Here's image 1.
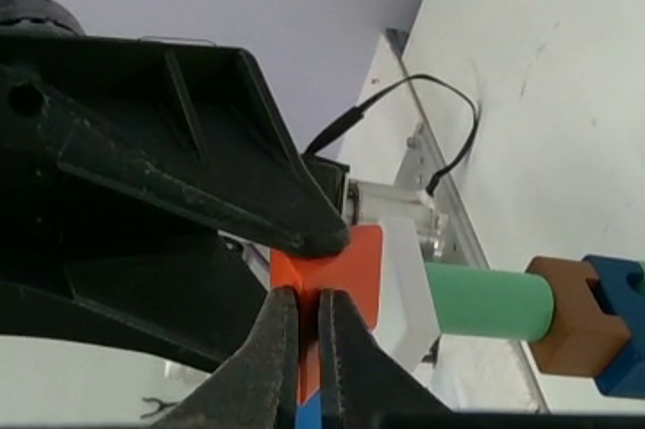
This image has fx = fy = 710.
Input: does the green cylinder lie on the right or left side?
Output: right
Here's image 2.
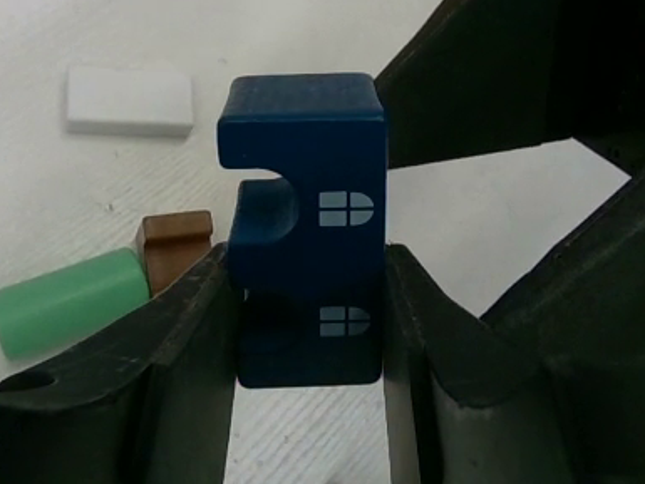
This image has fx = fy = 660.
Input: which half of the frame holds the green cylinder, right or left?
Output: left
